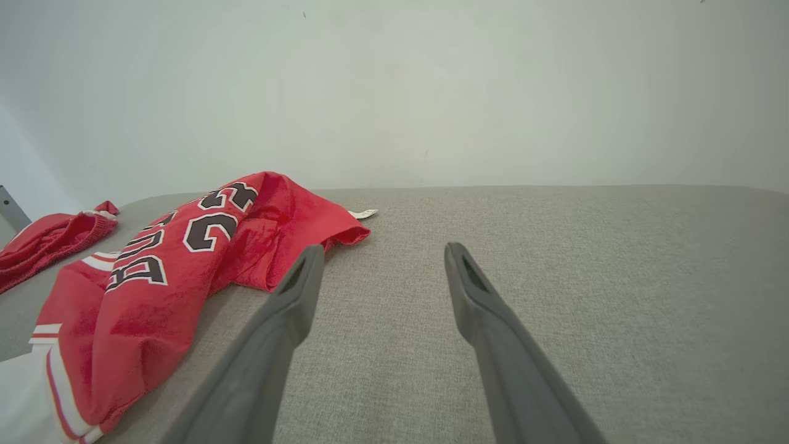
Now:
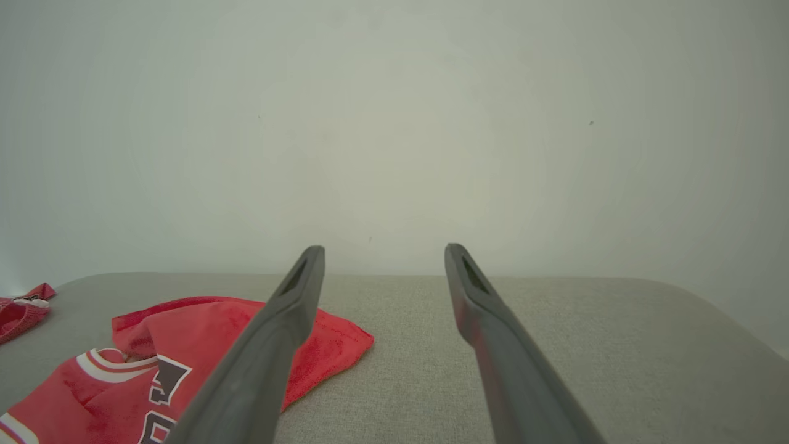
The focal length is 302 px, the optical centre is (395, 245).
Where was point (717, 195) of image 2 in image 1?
out of view
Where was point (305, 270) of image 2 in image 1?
on the gripper
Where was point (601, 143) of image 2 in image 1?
[715, 25]
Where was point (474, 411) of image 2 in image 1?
[593, 298]
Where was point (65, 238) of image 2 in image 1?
[117, 166]
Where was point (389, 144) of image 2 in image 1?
[455, 33]
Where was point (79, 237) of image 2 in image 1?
[131, 163]
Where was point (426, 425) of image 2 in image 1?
[541, 310]
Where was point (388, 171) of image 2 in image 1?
[452, 68]
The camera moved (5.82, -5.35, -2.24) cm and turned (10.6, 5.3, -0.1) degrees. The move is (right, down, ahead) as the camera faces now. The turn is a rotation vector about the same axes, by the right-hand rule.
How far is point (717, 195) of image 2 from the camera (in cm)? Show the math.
In image 1: out of view, so can't triangulate
Depth ≈ 47.0 cm
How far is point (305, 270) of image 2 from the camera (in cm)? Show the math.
In image 1: it moves with the camera, so can't triangulate
Depth ≈ 9.5 cm
